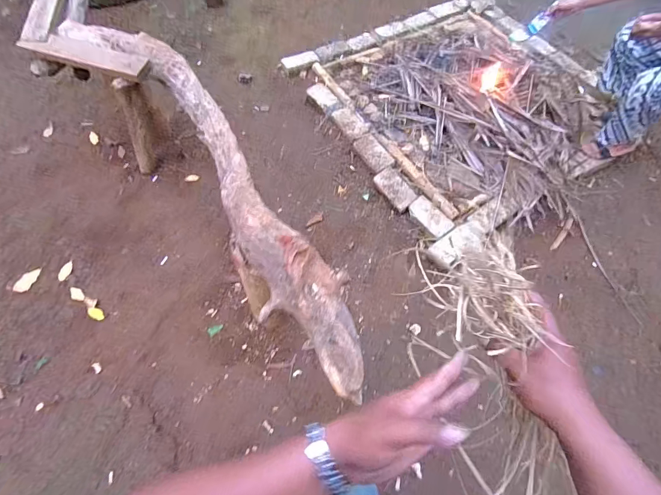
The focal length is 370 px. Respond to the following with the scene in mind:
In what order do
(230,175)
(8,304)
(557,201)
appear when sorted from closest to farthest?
(230,175), (8,304), (557,201)

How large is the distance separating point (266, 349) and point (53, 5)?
1.726 m

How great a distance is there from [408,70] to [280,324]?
1565 mm

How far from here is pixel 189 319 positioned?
1494 millimetres

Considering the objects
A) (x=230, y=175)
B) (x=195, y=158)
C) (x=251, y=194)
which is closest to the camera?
(x=251, y=194)

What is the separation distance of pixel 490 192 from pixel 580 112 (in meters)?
0.841

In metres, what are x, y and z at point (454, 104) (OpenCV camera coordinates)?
(0.621, -0.720, 1.886)

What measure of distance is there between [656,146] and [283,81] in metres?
2.110

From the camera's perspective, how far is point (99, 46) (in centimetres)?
145.8

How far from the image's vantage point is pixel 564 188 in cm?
181.1

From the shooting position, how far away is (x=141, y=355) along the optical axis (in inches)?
55.09

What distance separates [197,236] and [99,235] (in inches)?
16.73

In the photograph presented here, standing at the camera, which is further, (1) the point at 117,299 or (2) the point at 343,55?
(2) the point at 343,55

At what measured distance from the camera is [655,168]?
193.5 centimetres

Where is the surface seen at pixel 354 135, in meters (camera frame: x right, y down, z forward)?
(0.125, -0.576, 1.927)

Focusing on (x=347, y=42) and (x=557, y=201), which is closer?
(x=557, y=201)

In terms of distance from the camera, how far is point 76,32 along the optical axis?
1.517 m

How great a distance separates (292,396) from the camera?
1.353m

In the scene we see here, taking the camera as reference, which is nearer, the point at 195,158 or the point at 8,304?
the point at 8,304

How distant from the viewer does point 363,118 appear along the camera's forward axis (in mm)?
1975

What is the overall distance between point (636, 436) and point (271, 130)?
2048 millimetres

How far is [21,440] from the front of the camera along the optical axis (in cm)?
128.5

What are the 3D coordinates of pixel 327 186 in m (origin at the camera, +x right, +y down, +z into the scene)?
(-0.014, -0.303, 1.850)
